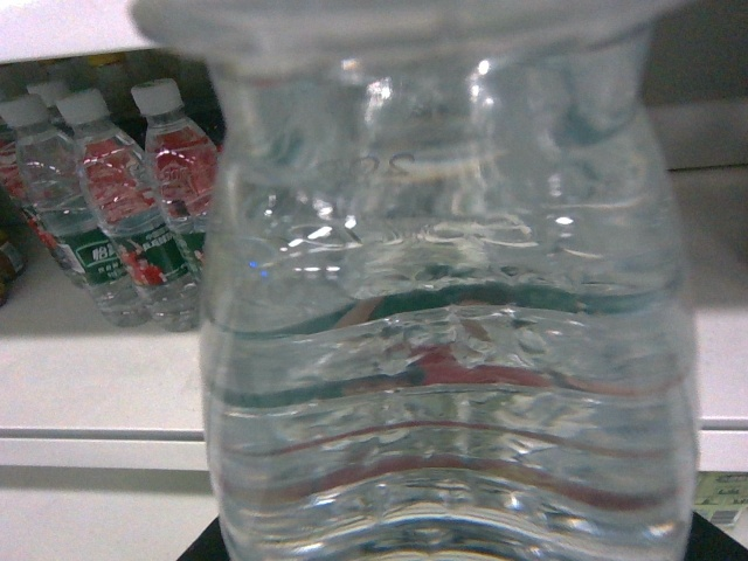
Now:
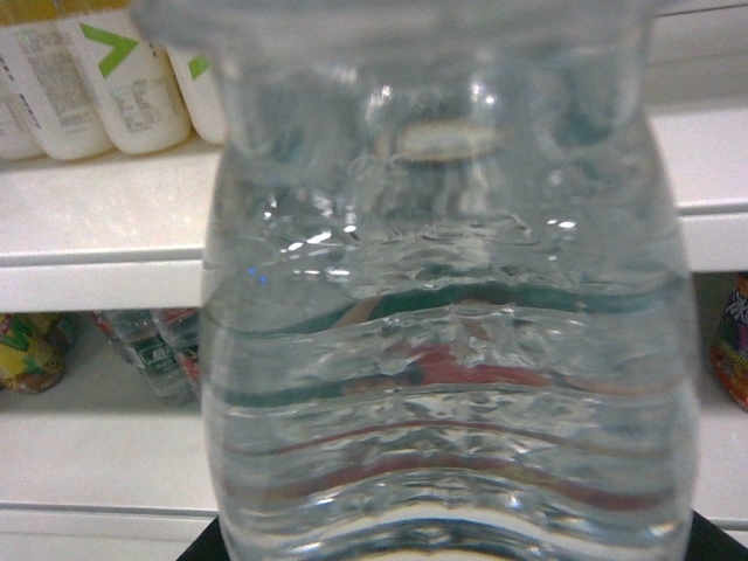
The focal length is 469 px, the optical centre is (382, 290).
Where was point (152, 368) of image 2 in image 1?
[93, 273]
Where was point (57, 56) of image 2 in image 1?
out of view
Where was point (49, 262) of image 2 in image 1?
out of view
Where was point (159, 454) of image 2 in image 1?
[103, 373]
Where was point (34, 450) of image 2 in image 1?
out of view
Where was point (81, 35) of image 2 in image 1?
out of view
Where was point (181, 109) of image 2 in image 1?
out of view
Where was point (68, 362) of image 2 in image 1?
[13, 291]
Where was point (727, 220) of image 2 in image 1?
out of view
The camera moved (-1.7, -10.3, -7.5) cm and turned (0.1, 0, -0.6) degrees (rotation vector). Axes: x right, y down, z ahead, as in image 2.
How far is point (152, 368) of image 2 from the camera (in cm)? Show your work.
In image 1: (93, 273)
Lens distortion: small
Corrected for the turn = (93, 273) rotated by (-0.1, 0, 0.6) degrees = (93, 271)
Disparity in y = 271 - 368 = -97 px
Pixels from centre = 271 - 290 = -19 px
Depth = (focal length * move down - pixels from centre * move ahead) / disparity = (469 * (-10.3) - (-19) * (-7.5)) / (-97) = (-4830.7 - 142.5) / (-97) = -4973.2 / (-97) = 51.3 cm
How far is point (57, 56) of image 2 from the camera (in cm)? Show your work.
In image 1: out of view, so can't triangulate
Depth by eye ≈ 34.8 cm
